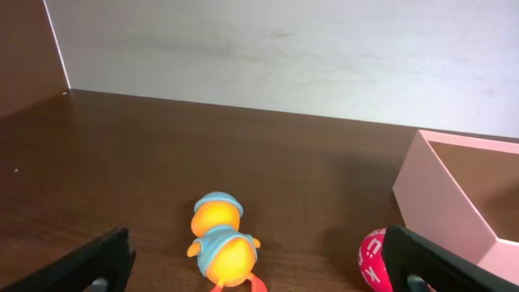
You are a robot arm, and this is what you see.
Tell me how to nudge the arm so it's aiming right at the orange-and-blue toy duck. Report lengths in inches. left by 1 inch, down by 5 inches
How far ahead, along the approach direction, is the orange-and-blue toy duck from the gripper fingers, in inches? 4 inches
